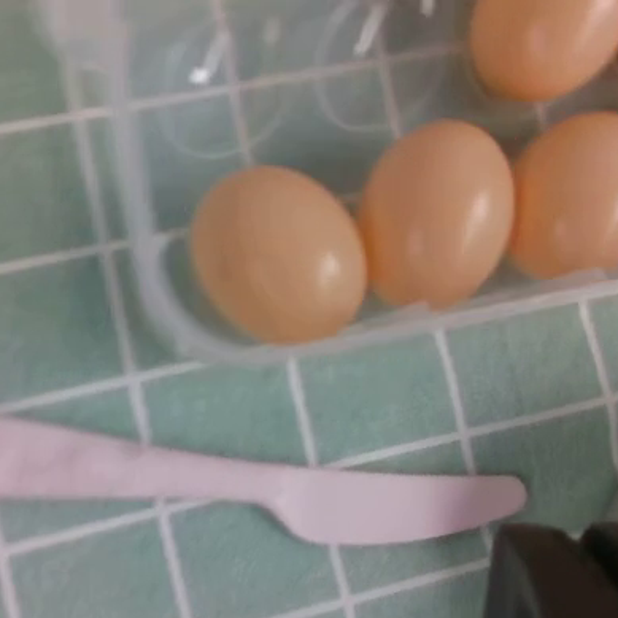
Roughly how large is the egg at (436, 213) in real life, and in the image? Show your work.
True size ~ 5.0 cm
Edge pixels: (436, 123), (436, 307)
Size in the image = 307 - 123 = 184 px
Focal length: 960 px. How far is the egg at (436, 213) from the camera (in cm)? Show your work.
Depth = focal length * true size / size in the image = 960 * 5.0 / 184 = 26.1 cm
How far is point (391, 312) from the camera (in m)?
0.29
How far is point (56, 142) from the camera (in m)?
0.29
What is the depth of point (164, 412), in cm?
29.1
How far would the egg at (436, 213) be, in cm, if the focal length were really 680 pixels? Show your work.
Depth = focal length * true size / size in the image = 680 * 5.0 / 184 = 18.5 cm
